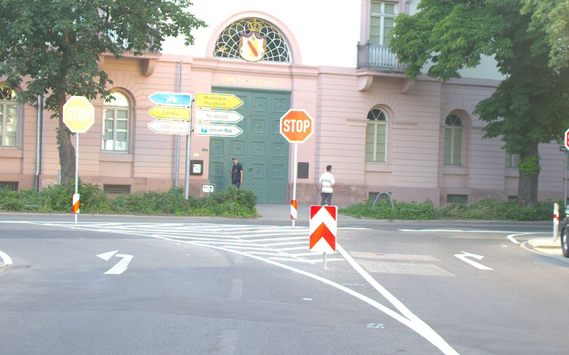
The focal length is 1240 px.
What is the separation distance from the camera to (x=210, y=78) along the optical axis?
47716 mm

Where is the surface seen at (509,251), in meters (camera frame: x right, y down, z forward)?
(5.01, 1.64, 27.56)

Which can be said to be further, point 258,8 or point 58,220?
point 258,8

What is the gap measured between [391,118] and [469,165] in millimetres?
4497

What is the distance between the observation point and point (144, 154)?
46.4m

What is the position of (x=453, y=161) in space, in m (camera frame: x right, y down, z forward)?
(7.14, -0.66, 52.21)

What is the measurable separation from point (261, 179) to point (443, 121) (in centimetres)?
819

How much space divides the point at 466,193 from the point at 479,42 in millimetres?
10542

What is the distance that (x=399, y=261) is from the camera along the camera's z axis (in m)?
23.0

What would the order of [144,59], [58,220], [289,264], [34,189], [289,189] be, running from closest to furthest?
[289,264] → [58,220] → [34,189] → [144,59] → [289,189]

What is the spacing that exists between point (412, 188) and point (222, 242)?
25.1m

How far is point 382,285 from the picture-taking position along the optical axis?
17675mm

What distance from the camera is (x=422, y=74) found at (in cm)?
4676

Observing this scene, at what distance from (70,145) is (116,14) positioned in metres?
6.44

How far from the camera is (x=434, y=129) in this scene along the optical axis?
51156 millimetres

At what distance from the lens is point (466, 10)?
43926 mm

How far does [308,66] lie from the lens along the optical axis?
49.2 metres

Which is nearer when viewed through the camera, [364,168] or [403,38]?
[403,38]

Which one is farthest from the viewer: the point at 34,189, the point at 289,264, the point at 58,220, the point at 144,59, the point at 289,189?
the point at 289,189

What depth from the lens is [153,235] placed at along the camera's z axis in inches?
1104

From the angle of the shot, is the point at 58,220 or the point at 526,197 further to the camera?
the point at 526,197

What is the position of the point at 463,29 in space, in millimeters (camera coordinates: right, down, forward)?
(6294, -5161, 43539)

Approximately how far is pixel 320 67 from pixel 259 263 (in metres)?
29.0
